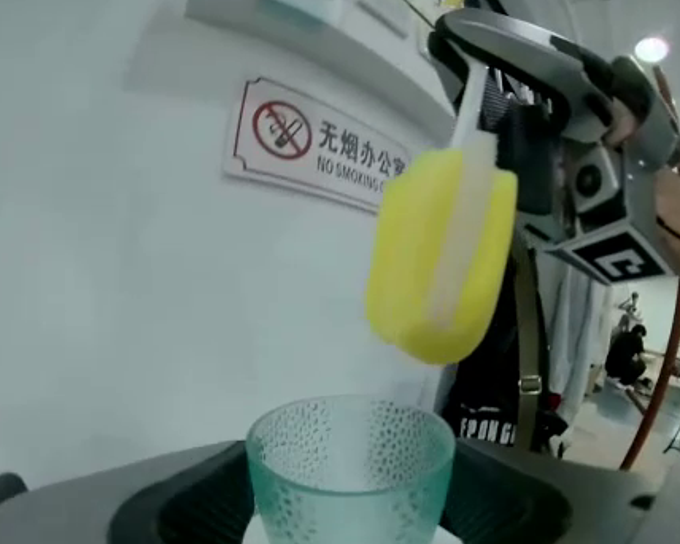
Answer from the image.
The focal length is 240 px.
Query: Say the depth of the teal dimpled plastic cup at (350, 511). In inches, please.
Result: about 1.9 in
Query: The point at (471, 520) further away than the point at (540, 169)?
Result: no
Query: What's the spatial distance between the point at (242, 415) and the teal dimpled plastic cup at (350, 511) in inches?
Result: about 8.1 in
Query: Of the two, the point at (242, 415) and the point at (247, 511), which is closest to the camera?
Result: the point at (247, 511)
